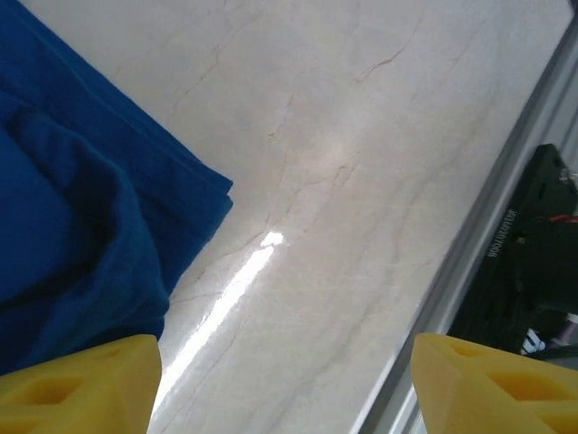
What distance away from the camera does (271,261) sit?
0.550ft

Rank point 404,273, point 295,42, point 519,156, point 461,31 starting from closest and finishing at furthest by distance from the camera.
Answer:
point 295,42 → point 404,273 → point 461,31 → point 519,156

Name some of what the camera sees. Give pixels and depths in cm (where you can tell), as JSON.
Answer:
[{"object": "aluminium rail", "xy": [488, 237], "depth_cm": 26.1}, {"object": "shirt", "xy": [79, 226]}]

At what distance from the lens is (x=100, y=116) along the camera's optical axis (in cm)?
12.5

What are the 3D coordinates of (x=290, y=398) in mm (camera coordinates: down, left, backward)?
(89, -1, -173)

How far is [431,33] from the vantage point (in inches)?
8.99

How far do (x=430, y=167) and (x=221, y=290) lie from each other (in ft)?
0.501

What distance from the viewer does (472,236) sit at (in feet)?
0.823

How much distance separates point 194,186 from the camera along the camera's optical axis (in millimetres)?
142

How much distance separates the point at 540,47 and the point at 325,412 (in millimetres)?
332

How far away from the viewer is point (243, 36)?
160 millimetres

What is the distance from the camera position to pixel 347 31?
192 mm

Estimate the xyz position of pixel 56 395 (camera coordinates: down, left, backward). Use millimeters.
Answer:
(36, 47, -71)

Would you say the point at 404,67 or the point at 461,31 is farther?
the point at 461,31

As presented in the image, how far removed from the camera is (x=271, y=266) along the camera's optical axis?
0.168 metres

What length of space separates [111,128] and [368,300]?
5.99 inches

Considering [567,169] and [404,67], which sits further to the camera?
[567,169]

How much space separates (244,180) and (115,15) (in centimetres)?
8.0
